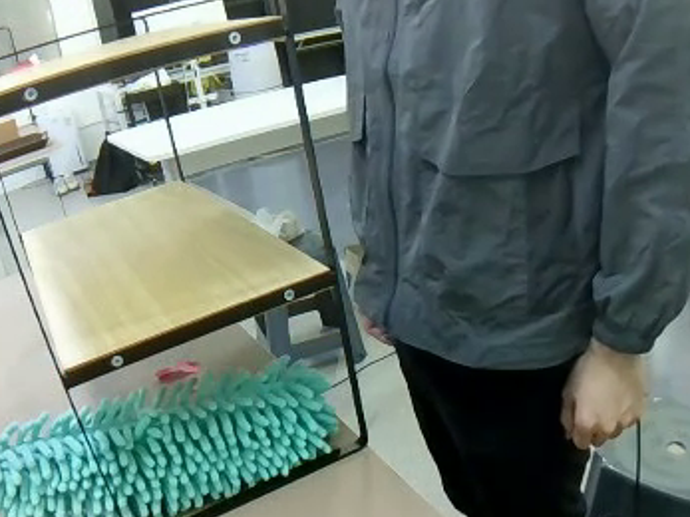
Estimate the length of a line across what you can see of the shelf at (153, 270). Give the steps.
Physical size ≈ 20.3 cm
Opposite edges: (40, 313), (266, 228)
Apparent size = √((266 - 40)² + (313 - 228)²) = 241 px
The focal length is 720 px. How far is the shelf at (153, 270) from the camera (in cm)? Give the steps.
Distance = focal length × physical size / apparent size = 720 × 20.3 / 241 = 60.6 cm
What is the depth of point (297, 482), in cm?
56.8
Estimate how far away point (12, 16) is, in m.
5.270
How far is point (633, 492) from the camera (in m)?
1.116
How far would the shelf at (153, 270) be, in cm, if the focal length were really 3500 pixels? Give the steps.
Distance = focal length × physical size / apparent size = 3500 × 20.3 / 241 = 294.8 cm
